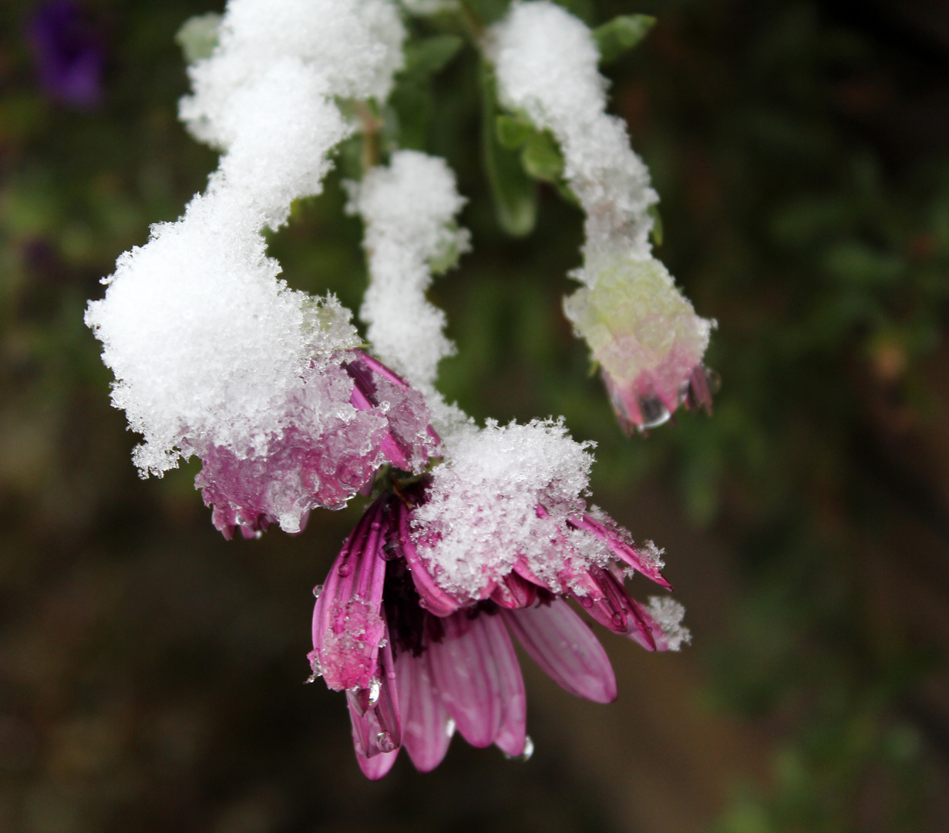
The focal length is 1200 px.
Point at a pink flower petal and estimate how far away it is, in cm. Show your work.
Position in the image: (353, 608)
Edges: (338, 689), (376, 501)
Span in pixels = √((376 − 338)² + (689 − 501)²) = 192 px
Actual span ≈ 1.5 cm
Depth = focal length × actual span / span in pixels = 1200 × 1.5 / 192 = 9.4 cm
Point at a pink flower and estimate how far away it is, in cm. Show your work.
Position in the image: (466, 642)
Edges: (309, 659), (680, 608)
Span in pixels = √((680 − 309)² + (659 − 608)²) = 374 px
Actual span ≈ 3.3 cm
Depth = focal length × actual span / span in pixels = 1200 × 3.3 / 374 = 10.6 cm
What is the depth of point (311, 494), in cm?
9.5
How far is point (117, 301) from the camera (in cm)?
9.5
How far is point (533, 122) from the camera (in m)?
0.124
